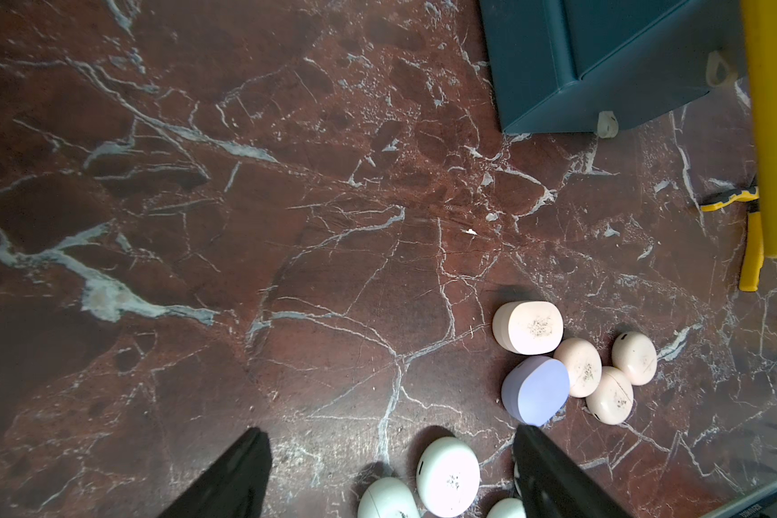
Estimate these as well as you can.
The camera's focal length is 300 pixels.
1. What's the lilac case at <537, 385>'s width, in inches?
2.4
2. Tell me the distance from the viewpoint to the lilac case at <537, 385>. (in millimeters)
244
